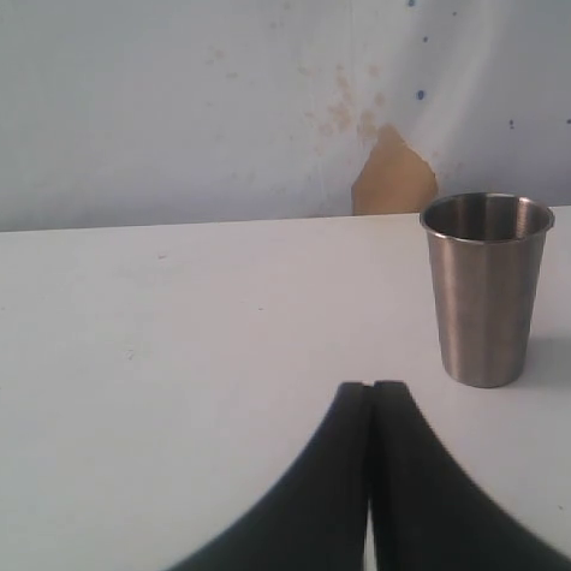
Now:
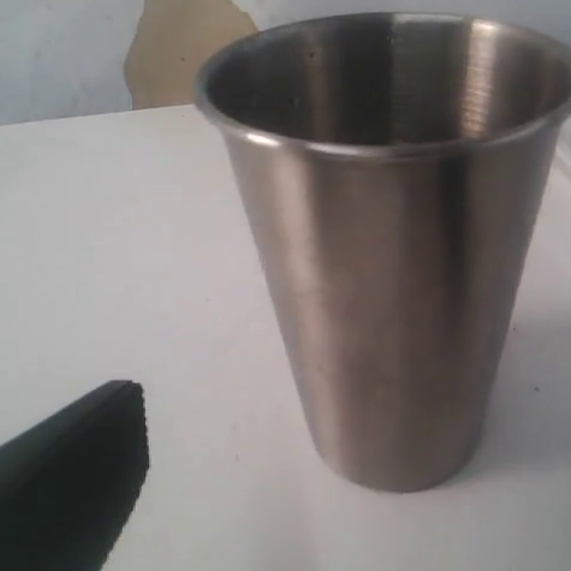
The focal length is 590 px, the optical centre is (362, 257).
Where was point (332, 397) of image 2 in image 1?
[455, 334]
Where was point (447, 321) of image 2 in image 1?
[496, 301]
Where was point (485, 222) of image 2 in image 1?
[507, 267]
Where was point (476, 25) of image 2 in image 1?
[520, 199]
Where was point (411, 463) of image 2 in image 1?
[486, 369]
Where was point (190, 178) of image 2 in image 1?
[389, 253]
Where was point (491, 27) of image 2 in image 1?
[525, 200]
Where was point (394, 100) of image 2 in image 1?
[491, 224]
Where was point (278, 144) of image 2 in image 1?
[445, 238]
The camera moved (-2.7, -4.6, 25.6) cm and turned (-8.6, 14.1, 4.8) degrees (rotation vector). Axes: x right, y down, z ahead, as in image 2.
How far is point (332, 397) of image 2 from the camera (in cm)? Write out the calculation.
In image 1: (455, 334)
Lens distortion: small
With the camera's turn undone = (455, 334) rotated by (8.6, -14.1, -4.8) degrees = (311, 243)
Parallax in y = 243 - 397 = -154 px
Pixels from centre = 243 - 257 = -14 px
Depth = (focal length × move down - pixels from centre × move ahead) / parallax = (590 × (-4.6) - (-14) × 25.6) / (-154) = (-2714 - (-358.4)) / (-154) = -2355.6 / (-154) = 15.3 cm
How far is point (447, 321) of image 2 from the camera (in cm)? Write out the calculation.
In image 1: (496, 301)
Lens distortion: small
With the camera's turn undone = (496, 301) rotated by (8.6, -14.1, -4.8) degrees = (348, 207)
Parallax in y = 207 - 321 = -114 px
Pixels from centre = 207 - 257 = -50 px
Depth = (focal length × move down - pixels from centre × move ahead) / parallax = (590 × (-4.6) - (-50) × 25.6) / (-114) = (-2714 - (-1280)) / (-114) = -1434 / (-114) = 12.6 cm
